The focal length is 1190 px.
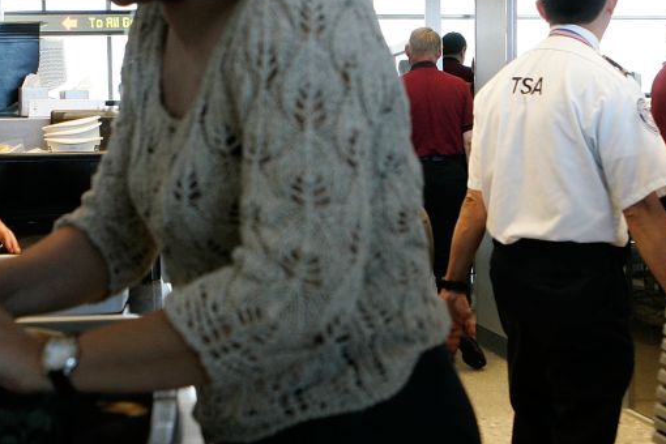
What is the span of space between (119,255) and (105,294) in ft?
0.13

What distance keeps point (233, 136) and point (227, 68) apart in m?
0.05

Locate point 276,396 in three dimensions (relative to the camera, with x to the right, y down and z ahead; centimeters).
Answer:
(-4, 13, 89)

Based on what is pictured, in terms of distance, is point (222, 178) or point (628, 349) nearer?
point (222, 178)

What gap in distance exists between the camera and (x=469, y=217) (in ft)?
9.39

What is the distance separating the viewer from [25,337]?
83 centimetres

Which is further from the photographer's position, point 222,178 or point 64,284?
point 64,284

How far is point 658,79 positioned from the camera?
16.0ft

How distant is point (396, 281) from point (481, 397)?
415 cm

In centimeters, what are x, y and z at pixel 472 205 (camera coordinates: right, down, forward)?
(33, -4, 286)

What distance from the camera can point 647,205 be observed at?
2424 millimetres

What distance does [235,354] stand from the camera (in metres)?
0.80

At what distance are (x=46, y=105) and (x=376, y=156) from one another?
11.2 ft

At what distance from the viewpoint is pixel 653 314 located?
415 centimetres

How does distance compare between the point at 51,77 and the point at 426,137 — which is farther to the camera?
the point at 426,137

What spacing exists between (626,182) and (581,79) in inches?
9.3

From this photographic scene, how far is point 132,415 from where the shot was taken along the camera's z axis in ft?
3.08

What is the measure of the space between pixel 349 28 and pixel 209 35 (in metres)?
0.17

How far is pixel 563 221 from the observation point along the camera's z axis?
2.44 m

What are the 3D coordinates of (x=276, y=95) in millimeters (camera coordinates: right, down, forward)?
(-38, -84, 797)

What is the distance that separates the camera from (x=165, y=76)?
1.01 meters

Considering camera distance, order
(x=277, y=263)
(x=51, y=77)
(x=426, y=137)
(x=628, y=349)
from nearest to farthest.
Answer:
(x=277, y=263) < (x=628, y=349) < (x=51, y=77) < (x=426, y=137)

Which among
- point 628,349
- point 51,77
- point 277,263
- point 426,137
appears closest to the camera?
point 277,263
